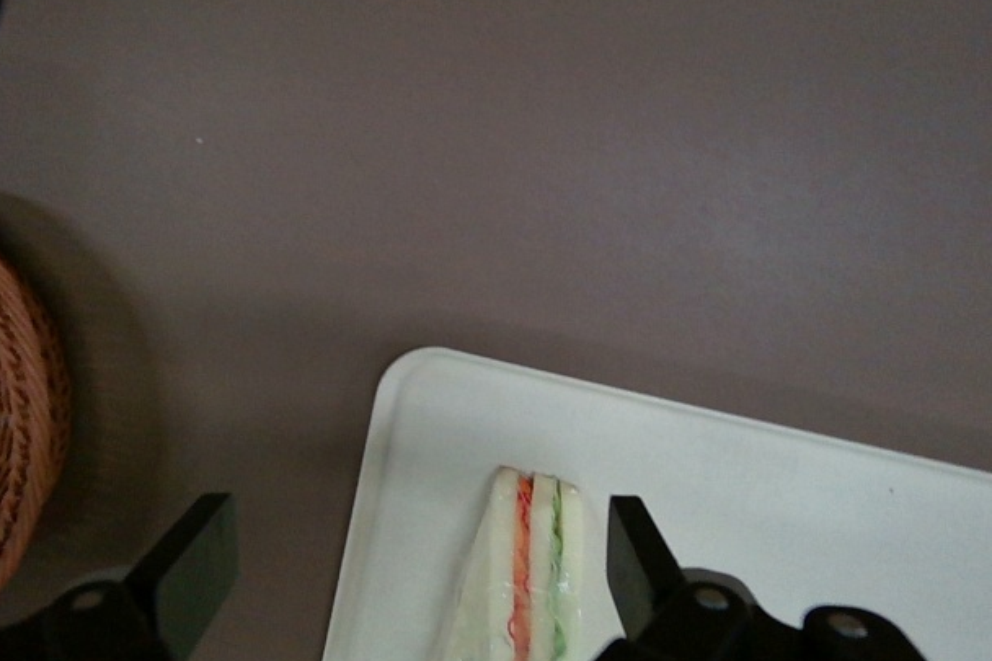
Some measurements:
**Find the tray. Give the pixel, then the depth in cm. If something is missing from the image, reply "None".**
(x=762, y=488), 34.2 cm

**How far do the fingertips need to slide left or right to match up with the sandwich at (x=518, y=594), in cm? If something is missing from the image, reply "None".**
3.8 cm right

